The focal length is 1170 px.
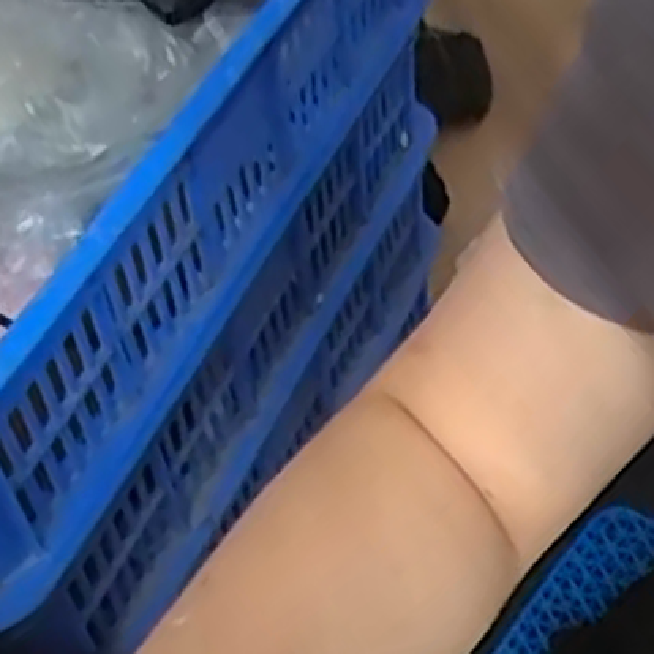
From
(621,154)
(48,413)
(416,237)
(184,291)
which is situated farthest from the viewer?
(416,237)

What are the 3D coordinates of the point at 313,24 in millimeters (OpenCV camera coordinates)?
(-8, -191, 730)

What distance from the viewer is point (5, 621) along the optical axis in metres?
0.594

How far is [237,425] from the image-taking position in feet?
2.633

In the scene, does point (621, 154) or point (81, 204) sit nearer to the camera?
point (621, 154)

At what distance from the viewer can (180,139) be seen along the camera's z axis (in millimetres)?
594

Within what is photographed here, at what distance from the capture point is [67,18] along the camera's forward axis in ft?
2.500

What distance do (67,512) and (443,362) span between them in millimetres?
309

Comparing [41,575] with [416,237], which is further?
[416,237]

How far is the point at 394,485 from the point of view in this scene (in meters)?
0.351

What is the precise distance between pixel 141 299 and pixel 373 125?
0.318m

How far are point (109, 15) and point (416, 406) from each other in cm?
45.0

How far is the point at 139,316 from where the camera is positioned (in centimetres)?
63.9

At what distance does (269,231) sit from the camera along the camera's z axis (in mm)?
728

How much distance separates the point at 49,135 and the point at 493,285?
515mm

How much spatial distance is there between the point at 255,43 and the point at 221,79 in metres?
0.030

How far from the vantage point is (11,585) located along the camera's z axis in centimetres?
59.7

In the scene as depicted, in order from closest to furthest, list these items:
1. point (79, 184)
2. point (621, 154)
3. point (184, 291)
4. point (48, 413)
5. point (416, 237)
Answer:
1. point (621, 154)
2. point (48, 413)
3. point (184, 291)
4. point (79, 184)
5. point (416, 237)

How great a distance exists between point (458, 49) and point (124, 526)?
38.13 inches

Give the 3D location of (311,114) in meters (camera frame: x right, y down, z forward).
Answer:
(-0.010, -0.141, 0.771)

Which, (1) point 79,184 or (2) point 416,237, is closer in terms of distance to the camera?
(1) point 79,184

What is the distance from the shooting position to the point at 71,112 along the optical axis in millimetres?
799

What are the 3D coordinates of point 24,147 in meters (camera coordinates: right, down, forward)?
(-0.209, -0.124, 0.800)
